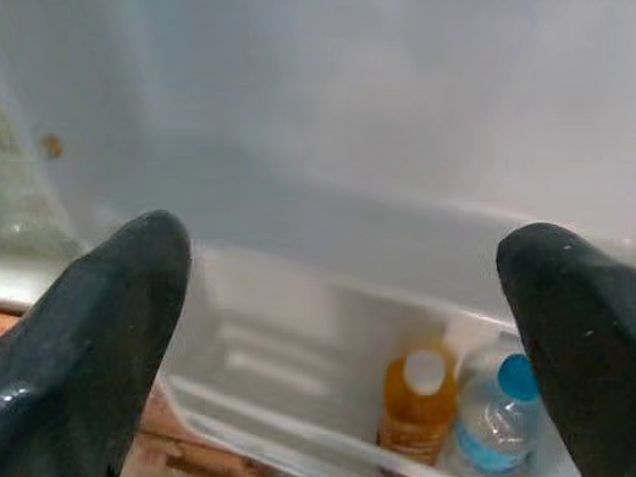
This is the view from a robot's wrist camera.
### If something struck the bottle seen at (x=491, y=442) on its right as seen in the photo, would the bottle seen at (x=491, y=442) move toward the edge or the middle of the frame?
The middle.

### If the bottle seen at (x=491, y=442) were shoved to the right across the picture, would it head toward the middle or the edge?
The edge.

